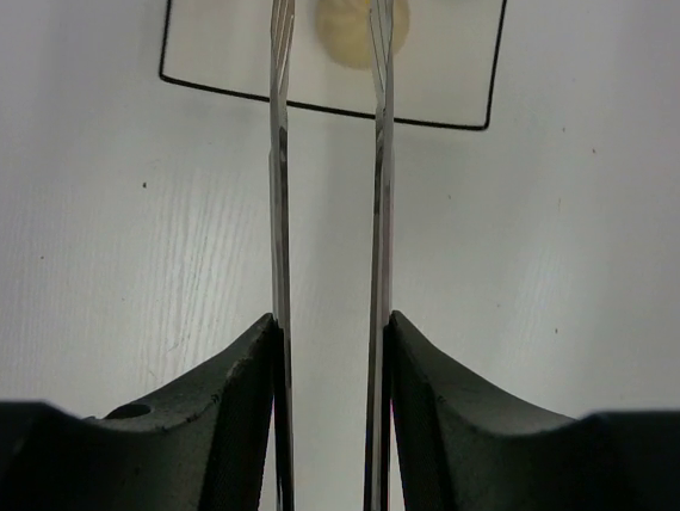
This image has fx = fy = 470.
Depth-wise, the surface at x=495, y=399 or the surface at x=128, y=179: which comes first? the surface at x=495, y=399
The surface at x=567, y=359 — depth? Roughly is fine. roughly 364 millimetres
In the actual world, the surface at x=263, y=142 is how far from the surface at x=549, y=130? Roughly is fine. roughly 207 millimetres
Estimate depth: the surface at x=549, y=130. Roughly is fine. roughly 343 millimetres
Quick one: depth of the surface at x=650, y=284? Roughly is fine. roughly 366 millimetres
What's the distance from my viewpoint to the surface at x=263, y=142? Roughly is fine. roughly 320 millimetres
Find the distance between the surface at x=567, y=359 and the surface at x=206, y=105. Roughly is fine. roughly 327 millimetres
